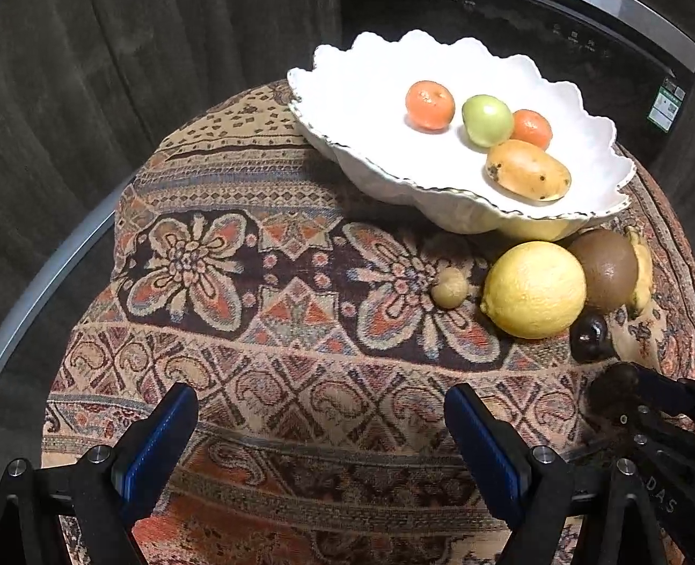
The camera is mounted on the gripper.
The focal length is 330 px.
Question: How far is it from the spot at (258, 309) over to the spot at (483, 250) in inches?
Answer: I'd say 5.9 inches.

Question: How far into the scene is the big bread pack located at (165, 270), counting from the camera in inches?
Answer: I can't see the big bread pack here.

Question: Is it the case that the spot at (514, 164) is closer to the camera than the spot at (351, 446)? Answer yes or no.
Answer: no

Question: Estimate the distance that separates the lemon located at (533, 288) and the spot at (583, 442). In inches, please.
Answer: The distance is about 3.9 inches.

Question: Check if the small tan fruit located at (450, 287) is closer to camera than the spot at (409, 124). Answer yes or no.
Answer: yes

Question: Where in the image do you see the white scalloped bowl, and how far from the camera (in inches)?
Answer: (356, 92), 10.6 inches

